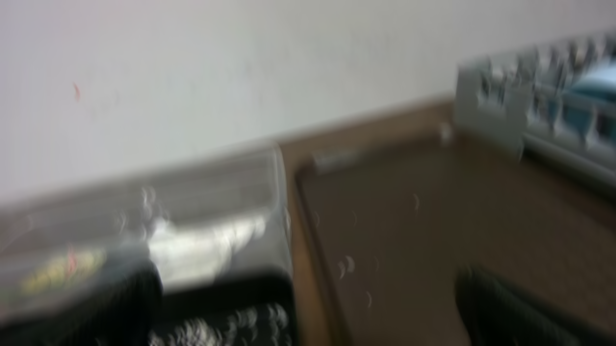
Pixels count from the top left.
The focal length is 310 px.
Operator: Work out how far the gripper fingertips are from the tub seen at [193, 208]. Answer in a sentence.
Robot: Distance is 0.322 m.
